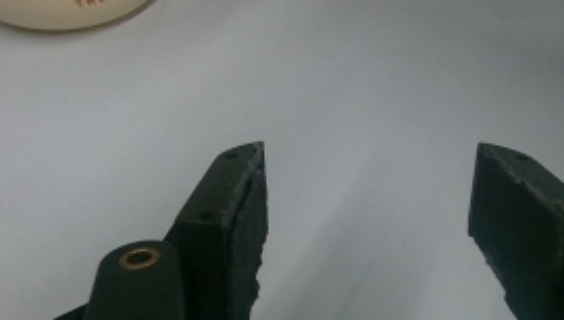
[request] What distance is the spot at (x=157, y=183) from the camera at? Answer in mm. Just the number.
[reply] 187
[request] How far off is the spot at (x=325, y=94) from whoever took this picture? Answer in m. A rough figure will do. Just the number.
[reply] 0.21
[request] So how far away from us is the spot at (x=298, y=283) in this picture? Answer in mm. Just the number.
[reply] 166
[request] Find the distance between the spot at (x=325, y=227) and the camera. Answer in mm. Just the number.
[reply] 178
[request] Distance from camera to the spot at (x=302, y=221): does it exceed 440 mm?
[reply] no
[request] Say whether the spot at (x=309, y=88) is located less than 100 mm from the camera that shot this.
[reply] no
